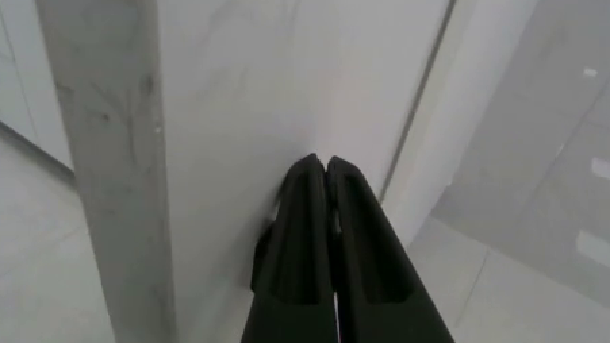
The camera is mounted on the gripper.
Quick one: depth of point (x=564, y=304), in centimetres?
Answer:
98.9 centimetres
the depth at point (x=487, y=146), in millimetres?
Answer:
1023 millimetres
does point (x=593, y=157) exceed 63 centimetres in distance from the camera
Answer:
Yes
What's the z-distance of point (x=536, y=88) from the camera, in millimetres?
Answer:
913 millimetres
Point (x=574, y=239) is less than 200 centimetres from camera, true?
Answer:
Yes
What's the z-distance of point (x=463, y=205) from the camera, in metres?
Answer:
1.130 metres
